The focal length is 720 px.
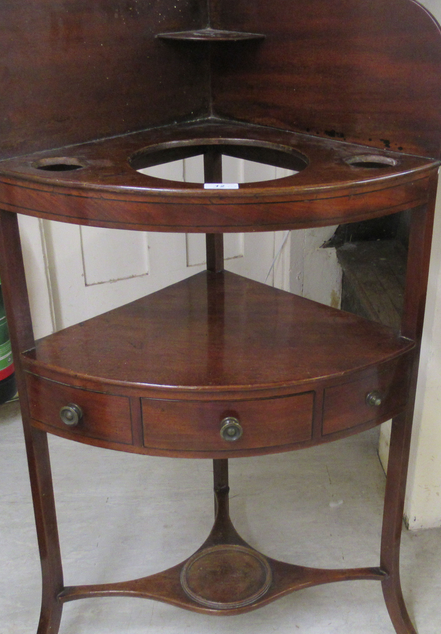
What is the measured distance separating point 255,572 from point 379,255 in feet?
4.20

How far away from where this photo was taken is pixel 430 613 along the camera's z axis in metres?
1.51

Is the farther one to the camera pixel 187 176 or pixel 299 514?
pixel 187 176

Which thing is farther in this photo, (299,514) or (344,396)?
(299,514)

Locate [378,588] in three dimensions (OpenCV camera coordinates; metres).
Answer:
(0.35, 0.60, 1.58)

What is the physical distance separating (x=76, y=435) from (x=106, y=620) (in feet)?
1.84

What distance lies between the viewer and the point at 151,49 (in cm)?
130

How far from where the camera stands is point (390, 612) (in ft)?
4.71

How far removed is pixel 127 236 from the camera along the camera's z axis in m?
2.33

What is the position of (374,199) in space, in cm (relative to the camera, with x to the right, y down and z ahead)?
(22, -17, 103)

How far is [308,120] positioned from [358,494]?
1022 mm

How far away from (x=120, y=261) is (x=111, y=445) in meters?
1.27

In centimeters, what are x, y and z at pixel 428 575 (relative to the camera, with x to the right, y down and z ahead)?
(47, 58, 161)

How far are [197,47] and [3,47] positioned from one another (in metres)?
0.45

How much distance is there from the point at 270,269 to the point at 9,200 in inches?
64.8

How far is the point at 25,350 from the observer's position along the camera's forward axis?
1.20 metres

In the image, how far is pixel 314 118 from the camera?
1.27 m

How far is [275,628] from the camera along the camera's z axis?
1482 millimetres

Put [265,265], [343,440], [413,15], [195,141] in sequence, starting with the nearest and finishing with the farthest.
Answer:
[413,15]
[195,141]
[343,440]
[265,265]

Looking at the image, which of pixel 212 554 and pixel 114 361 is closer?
pixel 114 361

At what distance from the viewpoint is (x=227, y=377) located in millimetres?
1104

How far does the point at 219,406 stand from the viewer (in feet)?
3.56

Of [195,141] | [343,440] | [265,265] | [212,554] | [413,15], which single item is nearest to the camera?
[413,15]
